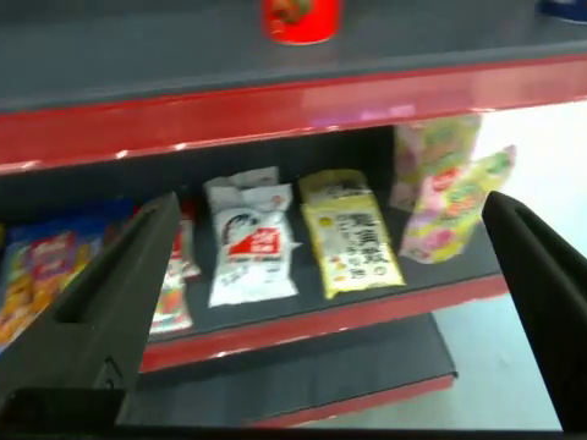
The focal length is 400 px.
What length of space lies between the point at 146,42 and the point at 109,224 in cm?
47.6

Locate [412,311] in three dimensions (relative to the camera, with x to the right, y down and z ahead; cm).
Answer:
(22.9, 17.6, 75.6)

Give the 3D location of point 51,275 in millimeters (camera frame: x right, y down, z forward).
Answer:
(-405, 94, 667)

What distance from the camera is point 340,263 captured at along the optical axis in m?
0.706

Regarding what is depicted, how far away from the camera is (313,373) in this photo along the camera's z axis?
989mm

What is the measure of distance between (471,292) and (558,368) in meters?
0.769

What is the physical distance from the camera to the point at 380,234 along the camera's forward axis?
758 mm

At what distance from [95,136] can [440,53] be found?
0.924 ft

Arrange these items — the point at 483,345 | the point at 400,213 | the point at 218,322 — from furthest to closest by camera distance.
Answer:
the point at 483,345
the point at 400,213
the point at 218,322

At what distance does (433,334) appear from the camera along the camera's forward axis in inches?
41.33

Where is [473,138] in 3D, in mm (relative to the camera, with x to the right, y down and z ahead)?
(276, -124, 602)

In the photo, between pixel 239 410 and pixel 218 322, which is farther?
pixel 239 410

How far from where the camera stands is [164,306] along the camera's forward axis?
2.113 feet

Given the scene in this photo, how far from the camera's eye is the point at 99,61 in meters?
0.323

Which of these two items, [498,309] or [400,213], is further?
[498,309]

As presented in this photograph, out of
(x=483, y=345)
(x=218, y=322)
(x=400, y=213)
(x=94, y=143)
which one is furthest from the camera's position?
(x=483, y=345)

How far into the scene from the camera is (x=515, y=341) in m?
1.076

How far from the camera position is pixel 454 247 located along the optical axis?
2.474 ft

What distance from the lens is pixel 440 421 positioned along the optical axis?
38.36 inches

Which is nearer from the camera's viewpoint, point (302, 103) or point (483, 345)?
point (302, 103)

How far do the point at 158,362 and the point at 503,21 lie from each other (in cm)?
65.1

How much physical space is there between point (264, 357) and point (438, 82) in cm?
84.2

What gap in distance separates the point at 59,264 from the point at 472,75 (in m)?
0.683
